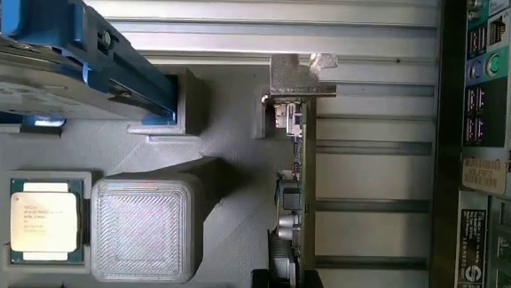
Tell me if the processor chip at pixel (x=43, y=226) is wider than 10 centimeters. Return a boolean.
False
